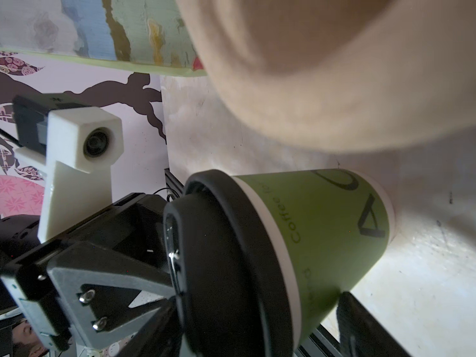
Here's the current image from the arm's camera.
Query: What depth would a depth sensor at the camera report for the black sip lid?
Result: Approximately 6.7 centimeters.
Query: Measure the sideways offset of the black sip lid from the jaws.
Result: Looks like 0.7 centimeters left.
